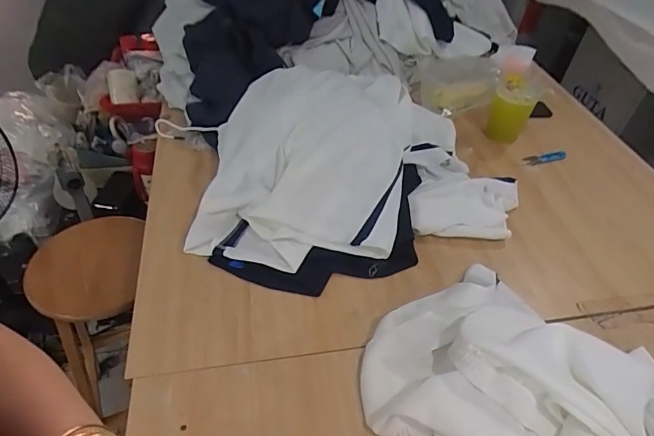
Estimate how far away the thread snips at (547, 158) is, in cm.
109.9
